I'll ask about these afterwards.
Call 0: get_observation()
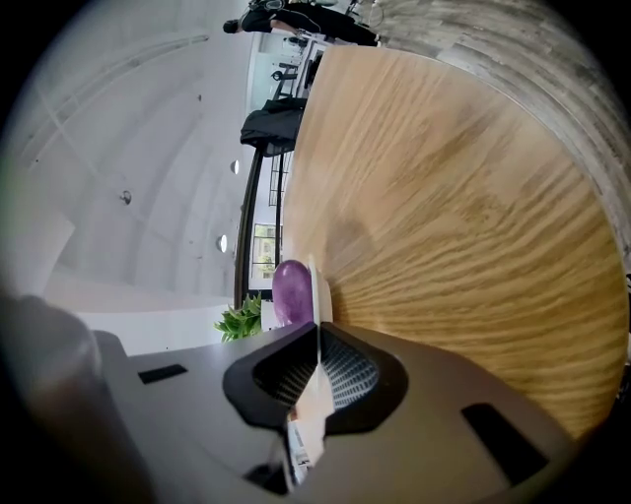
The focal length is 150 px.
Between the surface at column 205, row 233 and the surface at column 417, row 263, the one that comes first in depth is the surface at column 417, row 263.
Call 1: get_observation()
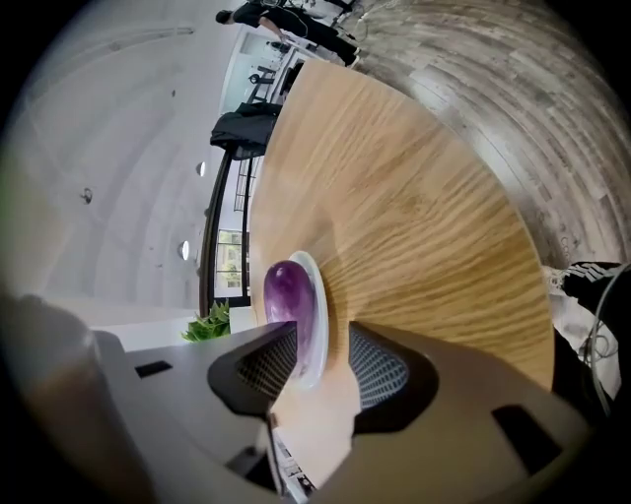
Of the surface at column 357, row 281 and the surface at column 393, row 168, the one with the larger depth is the surface at column 357, row 281.
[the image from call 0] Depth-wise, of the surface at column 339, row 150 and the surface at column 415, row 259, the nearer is the surface at column 415, row 259.
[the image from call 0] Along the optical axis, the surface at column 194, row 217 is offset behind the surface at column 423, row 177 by 360.7 cm.
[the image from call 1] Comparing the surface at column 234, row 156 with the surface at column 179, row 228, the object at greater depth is the surface at column 179, row 228.
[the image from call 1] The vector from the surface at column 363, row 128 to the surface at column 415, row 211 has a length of 8.3 cm.
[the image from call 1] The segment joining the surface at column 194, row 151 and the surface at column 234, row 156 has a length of 476.8 cm.
